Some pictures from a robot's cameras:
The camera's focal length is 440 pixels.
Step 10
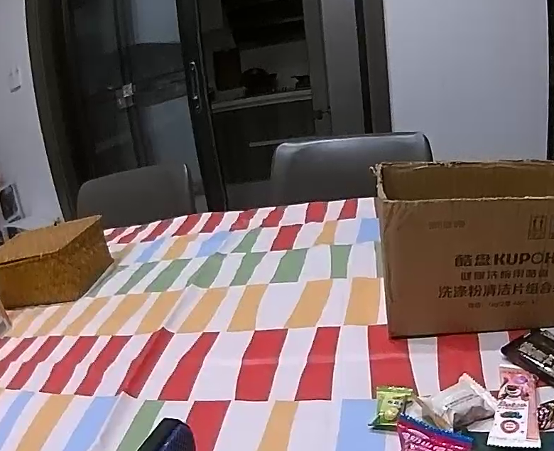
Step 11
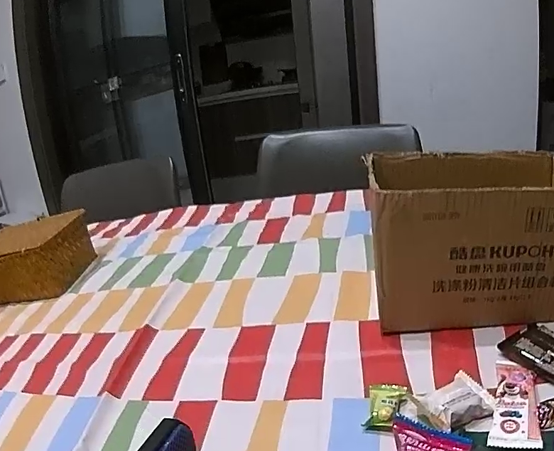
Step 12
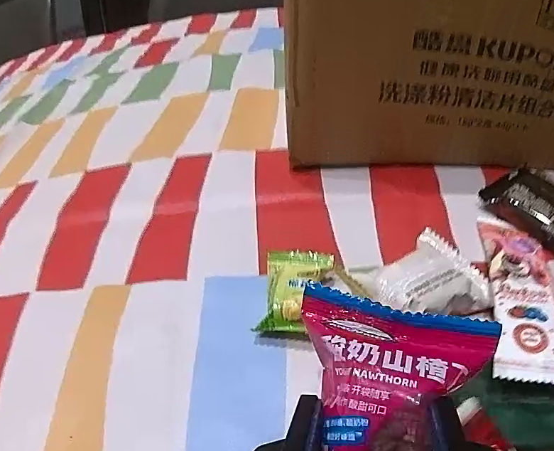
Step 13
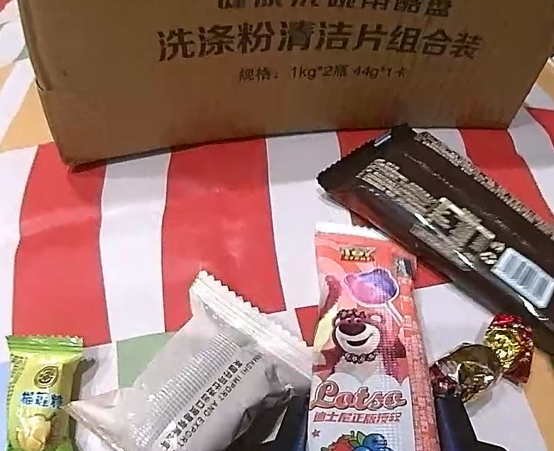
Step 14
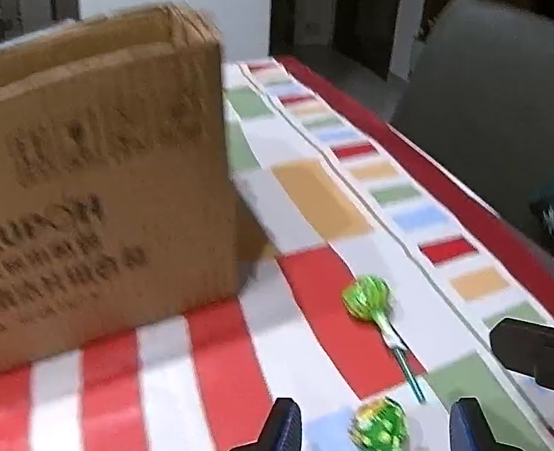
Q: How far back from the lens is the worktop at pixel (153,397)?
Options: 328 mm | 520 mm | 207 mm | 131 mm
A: 207 mm
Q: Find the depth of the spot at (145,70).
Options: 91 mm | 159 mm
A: 159 mm
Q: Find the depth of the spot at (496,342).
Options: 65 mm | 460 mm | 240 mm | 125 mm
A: 125 mm
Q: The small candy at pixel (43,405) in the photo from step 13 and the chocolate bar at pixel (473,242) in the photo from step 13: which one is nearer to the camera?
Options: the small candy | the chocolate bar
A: the small candy
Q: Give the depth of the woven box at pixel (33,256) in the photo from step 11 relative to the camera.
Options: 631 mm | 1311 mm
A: 631 mm
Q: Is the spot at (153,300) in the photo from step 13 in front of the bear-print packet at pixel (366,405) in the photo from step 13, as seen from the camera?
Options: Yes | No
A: No
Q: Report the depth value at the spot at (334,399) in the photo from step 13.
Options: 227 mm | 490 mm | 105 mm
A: 105 mm
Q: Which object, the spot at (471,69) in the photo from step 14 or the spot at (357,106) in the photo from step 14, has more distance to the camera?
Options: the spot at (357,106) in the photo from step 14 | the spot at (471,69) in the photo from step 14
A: the spot at (471,69) in the photo from step 14
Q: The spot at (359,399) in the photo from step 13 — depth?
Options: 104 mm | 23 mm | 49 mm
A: 104 mm
